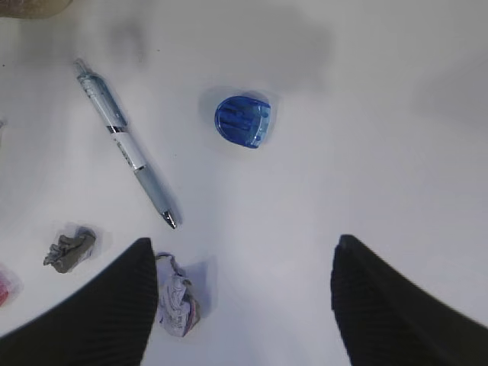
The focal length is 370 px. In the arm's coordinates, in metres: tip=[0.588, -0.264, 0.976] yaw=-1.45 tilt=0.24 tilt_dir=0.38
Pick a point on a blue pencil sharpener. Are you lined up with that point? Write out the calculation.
Blue pencil sharpener: at (241, 116)
Spot straight below the gripper: (251, 155)
Error right in the picture ≈ -0.007 m
Error up in the picture ≈ 0.031 m
Picture right, in the arm's axes = (cos(yaw), sin(yaw)) = (cos(-1.45), sin(-1.45)) = (0.121, -0.993)
Picture up, in the arm's axes = (-sin(yaw), cos(yaw)) = (0.993, 0.121)
Move = error right × picture right + error up × picture up = -0.007 × (0.121, -0.993) + 0.031 × (0.993, 0.121) = (0.030, 0.011) m
Goal = tip + move = (0.588, -0.264) + (0.030, 0.011) = (0.618, -0.253) m
Distance to move = √(0.030² + 0.011²) = 0.032 m
Lined up (within 0.02 m)? 0.032 ≥ 0.02, so no
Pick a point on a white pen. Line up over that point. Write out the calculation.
White pen: at (94, 85)
Spot straight below the gripper: (251, 155)
Error right in the picture ≈ -0.120 m
Error up in the picture ≈ 0.054 m
Picture right, in the arm's axes = (cos(yaw), sin(yaw)) = (cos(-1.45), sin(-1.45)) = (0.121, -0.993)
Picture up, in the arm's axes = (-sin(yaw), cos(yaw)) = (0.993, 0.121)
Move = error right × picture right + error up × picture up = -0.120 × (0.121, -0.993) + 0.054 × (0.993, 0.121) = (0.039, 0.126) m
Goal = tip + move = (0.588, -0.264) + (0.039, 0.126) = (0.627, -0.138) m
Distance to move = √(0.039² + 0.126²) = 0.132 m
Lined up already (within 0.02 m)? 0.132 ≥ 0.02, so no
